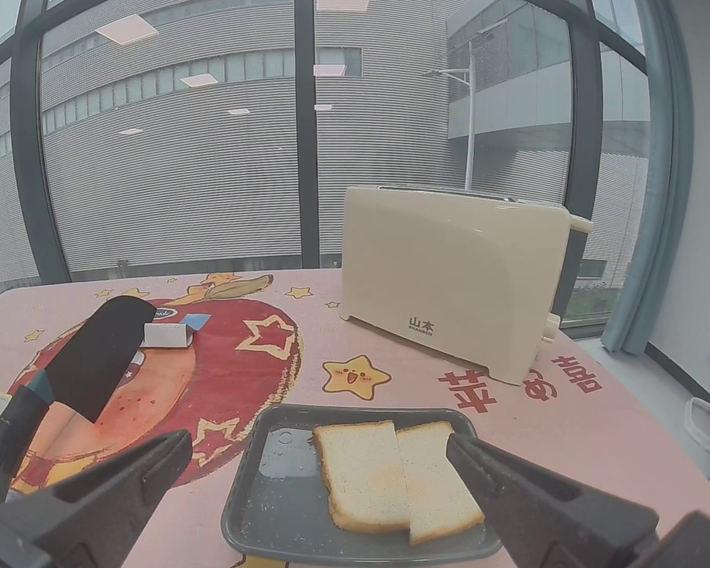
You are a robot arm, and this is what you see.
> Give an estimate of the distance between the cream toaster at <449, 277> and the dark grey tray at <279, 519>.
approx. 229 millimetres
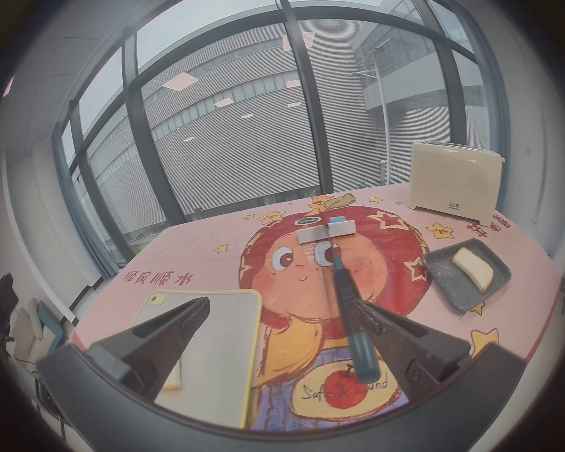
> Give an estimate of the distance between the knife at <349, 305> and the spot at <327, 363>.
approx. 70 millimetres
